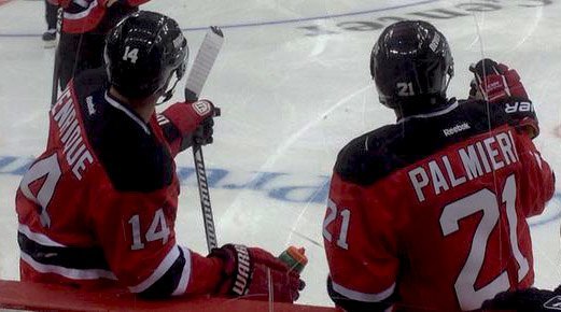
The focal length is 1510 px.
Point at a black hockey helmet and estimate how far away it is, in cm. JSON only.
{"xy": [411, 67], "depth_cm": 400.9}
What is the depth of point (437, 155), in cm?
396.9
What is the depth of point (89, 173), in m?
4.201
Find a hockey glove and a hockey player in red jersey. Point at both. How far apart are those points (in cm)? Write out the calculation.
Hockey glove: pixel (256, 274), depth ≈ 434.4 cm
Hockey player in red jersey: pixel (128, 183), depth ≈ 410.4 cm
Difference in the image plane ≈ 43.6 cm
Depth difference = 434.4 − 410.4 = 24.0 cm
Distance = √(difference in the image plane² + depth difference²) = √(43.6² + 24.0²) = 49.8 cm
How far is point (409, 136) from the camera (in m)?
3.978
